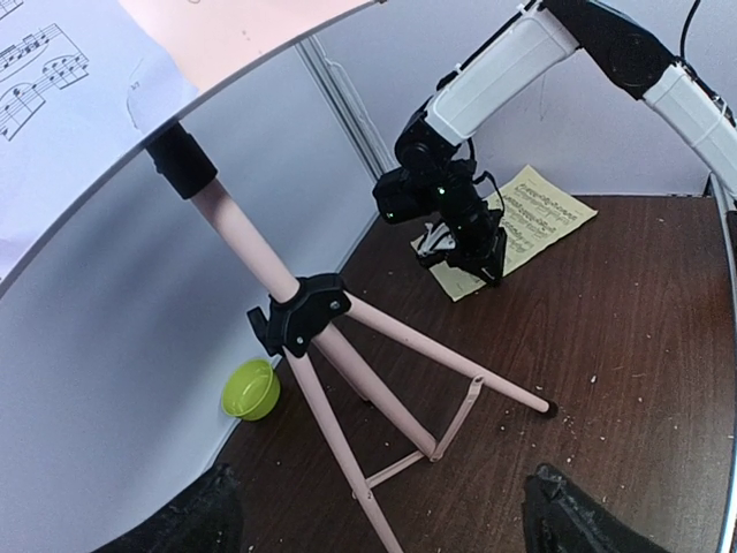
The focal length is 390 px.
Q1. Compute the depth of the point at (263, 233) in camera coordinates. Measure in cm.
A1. Maybe 68.8 centimeters.

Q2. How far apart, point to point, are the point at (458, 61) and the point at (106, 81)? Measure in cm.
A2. Roughly 67.1 centimeters in a straight line.

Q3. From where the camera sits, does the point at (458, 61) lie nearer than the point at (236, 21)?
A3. no

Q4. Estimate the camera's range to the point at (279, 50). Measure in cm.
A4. Approximately 16.6 centimeters.

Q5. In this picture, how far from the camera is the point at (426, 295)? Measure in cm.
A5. Its depth is about 63.6 centimeters.

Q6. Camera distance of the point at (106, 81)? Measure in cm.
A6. It's roughly 10.1 centimeters from the lens.

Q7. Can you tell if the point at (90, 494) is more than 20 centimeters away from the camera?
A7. yes

